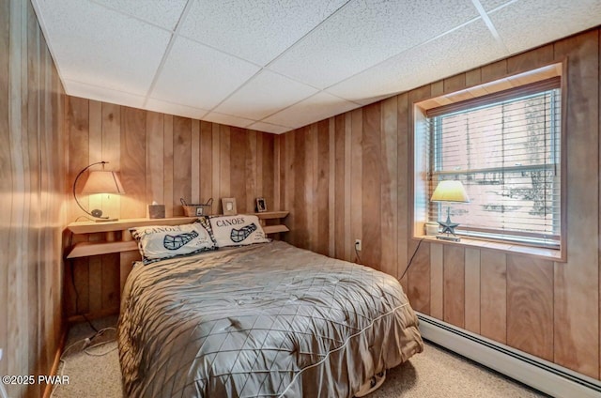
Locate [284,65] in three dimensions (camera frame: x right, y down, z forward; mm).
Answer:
(-119, -969, 1812)

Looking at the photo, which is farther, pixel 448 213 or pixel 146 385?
pixel 448 213

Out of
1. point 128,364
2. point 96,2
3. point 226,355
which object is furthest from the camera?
point 128,364

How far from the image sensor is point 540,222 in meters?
1.76

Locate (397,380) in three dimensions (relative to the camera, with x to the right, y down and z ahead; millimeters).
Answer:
(639, 1195, 1646)

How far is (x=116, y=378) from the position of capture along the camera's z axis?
1647 mm

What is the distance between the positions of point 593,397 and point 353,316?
141 centimetres

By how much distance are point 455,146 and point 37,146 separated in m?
2.92

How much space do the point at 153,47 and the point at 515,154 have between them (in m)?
2.64

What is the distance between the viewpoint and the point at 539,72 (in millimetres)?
1672

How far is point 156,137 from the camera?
2834mm

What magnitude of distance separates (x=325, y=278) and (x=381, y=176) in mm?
1254

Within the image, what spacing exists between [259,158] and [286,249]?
1.61 meters

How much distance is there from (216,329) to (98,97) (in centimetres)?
258

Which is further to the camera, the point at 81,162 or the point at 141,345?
the point at 81,162

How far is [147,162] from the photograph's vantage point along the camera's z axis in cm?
278

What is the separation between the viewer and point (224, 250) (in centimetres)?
256

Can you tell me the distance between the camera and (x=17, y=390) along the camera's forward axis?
104 cm

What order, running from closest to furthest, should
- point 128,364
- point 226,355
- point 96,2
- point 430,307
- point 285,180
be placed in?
point 226,355
point 96,2
point 128,364
point 430,307
point 285,180

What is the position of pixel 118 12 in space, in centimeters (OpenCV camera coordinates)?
(-94, -97, 130)

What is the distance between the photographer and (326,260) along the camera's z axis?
2.25 m

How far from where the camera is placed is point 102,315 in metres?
2.53

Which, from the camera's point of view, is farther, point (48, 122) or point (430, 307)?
point (430, 307)
